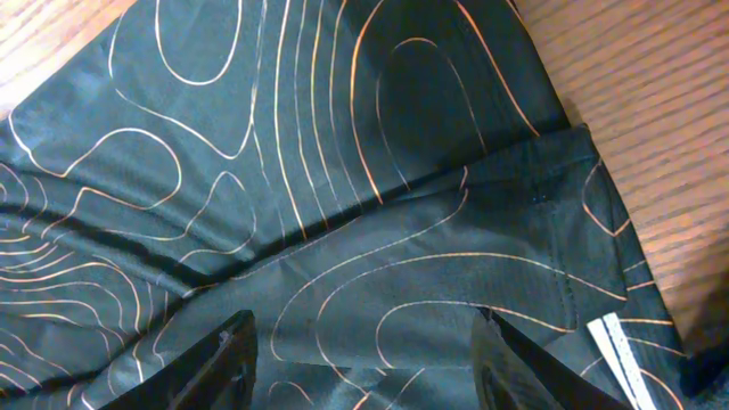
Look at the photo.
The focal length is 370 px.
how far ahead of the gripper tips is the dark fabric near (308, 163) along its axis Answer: 7.3 centimetres.
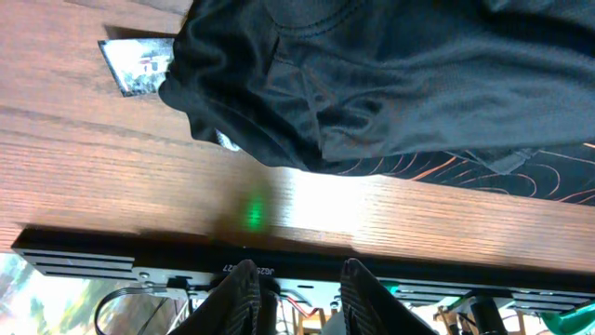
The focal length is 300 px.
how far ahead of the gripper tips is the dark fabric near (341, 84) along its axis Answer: 7.7 centimetres.
